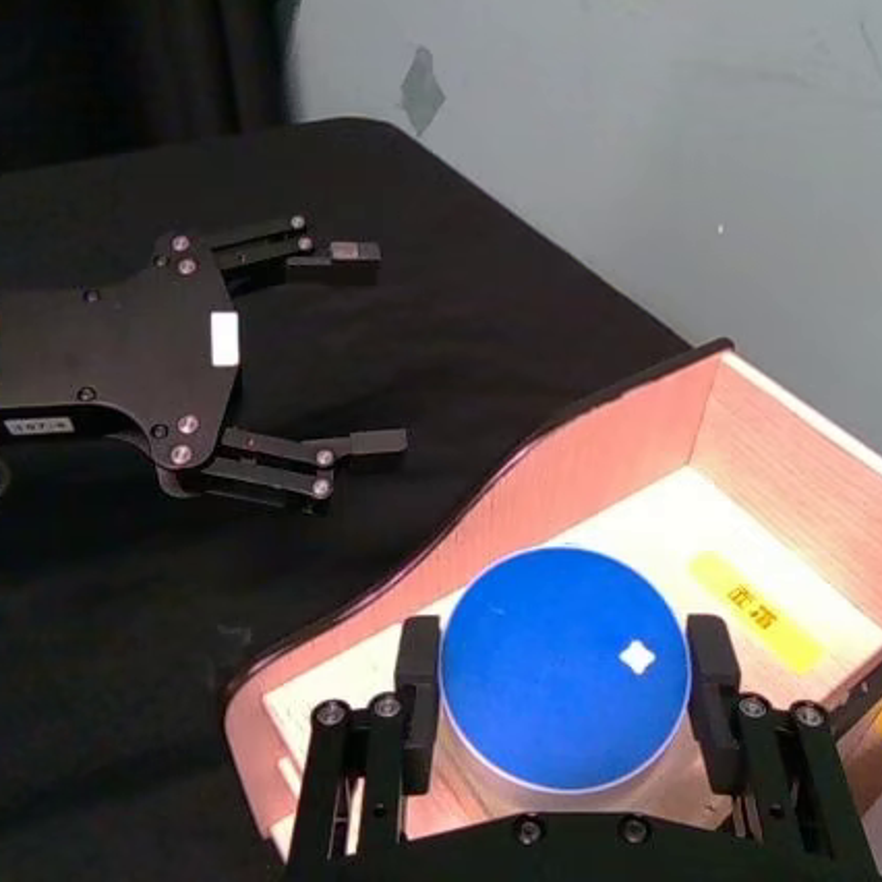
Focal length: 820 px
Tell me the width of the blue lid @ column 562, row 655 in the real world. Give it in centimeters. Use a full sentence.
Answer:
The width across the blue lid @ column 562, row 655 works out to 4.6 centimeters.
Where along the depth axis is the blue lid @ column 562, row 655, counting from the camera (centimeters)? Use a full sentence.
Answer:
Along the camera's viewing axis, the blue lid @ column 562, row 655 is 15.2 centimeters out.
